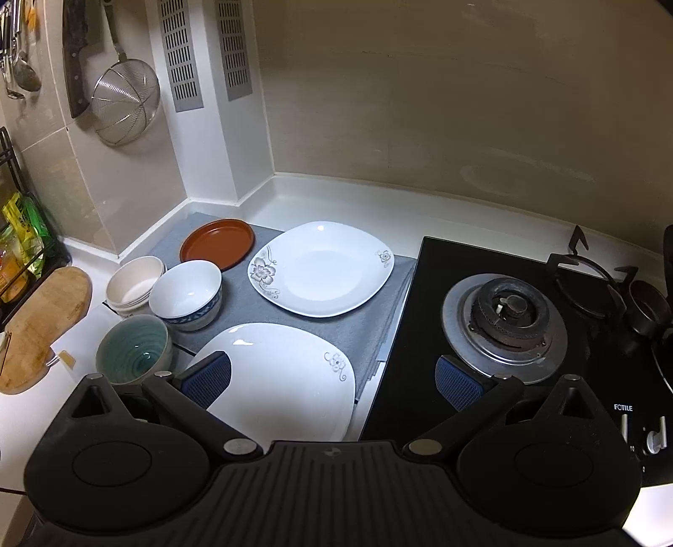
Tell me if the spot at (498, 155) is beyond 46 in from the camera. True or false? False.
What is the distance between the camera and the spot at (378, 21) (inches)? 15.4 in, roughly.
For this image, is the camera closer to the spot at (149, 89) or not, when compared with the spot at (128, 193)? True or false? True.
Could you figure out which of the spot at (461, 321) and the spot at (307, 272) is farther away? I'd go with the spot at (307, 272).
